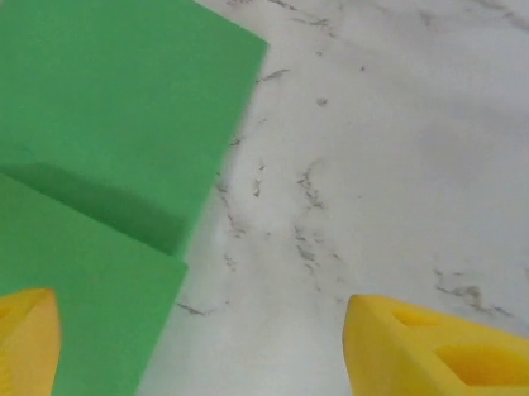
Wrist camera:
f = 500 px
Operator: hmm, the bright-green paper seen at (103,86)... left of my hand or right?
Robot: left
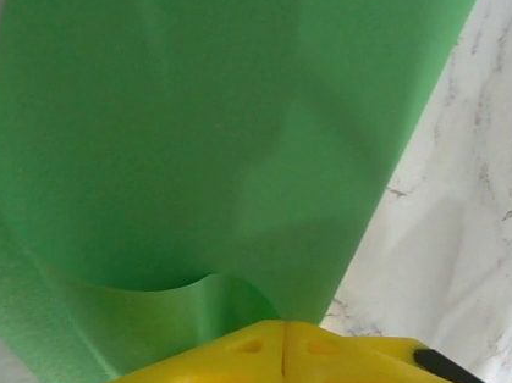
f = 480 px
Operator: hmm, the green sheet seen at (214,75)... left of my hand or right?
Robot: left
